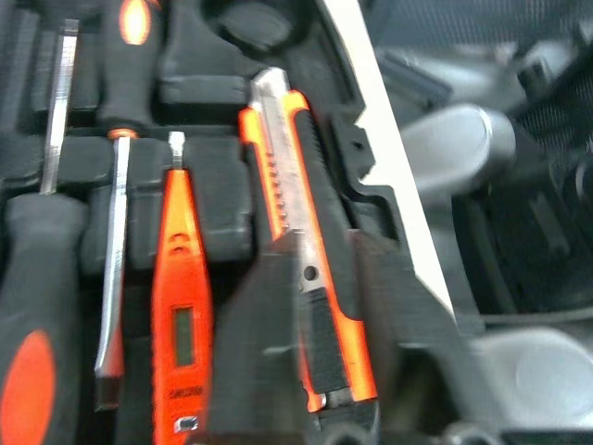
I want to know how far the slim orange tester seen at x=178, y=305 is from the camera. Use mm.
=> 112 millimeters
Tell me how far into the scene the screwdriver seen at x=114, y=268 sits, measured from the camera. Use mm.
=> 116 millimeters
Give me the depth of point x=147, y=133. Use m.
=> 0.145 meters
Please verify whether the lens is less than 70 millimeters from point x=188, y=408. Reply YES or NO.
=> NO
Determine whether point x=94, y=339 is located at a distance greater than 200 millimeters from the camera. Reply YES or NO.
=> NO
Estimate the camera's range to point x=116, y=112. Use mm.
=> 140 millimeters
